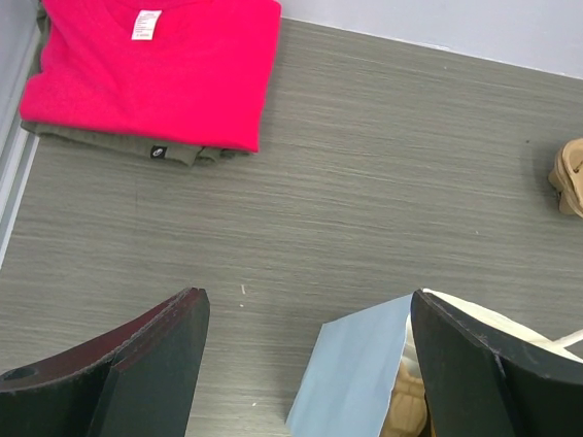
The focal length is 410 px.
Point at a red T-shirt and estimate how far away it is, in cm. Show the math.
Pixel: (190, 85)
Edge pixels: (47, 45), (268, 77)
Size in the image = √((268 - 47)² + (77 - 45)²) = 223 px
Real size ≈ 23.7 cm
Depth = focal length · real size / size in the image = 410 · 23.7 / 223 = 43.6 cm
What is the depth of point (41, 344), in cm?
39.2
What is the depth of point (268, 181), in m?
0.475
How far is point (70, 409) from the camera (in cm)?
6.4
